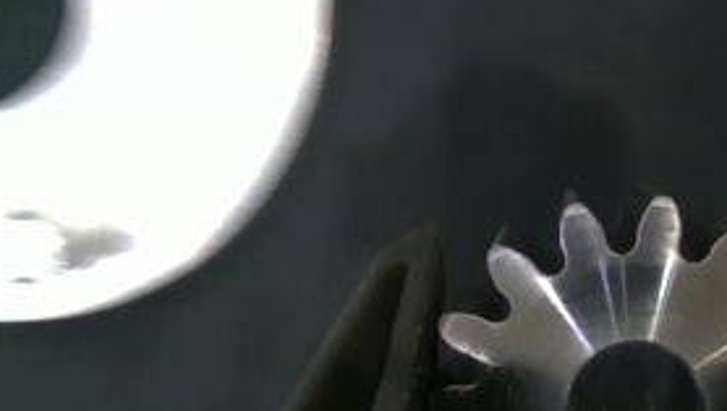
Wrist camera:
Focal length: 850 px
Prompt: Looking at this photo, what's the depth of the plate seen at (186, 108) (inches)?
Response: Around 7.4 inches.

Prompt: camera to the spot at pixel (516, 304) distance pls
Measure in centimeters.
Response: 9.6 centimeters, roughly.

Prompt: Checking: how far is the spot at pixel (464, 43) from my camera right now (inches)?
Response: Depth: 7.3 inches.

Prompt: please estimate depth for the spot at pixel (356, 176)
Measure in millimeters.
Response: About 191 millimeters from the camera.

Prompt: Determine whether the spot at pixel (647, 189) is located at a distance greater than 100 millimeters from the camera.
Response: yep

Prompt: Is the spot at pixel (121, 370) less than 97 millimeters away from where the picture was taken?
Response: nope

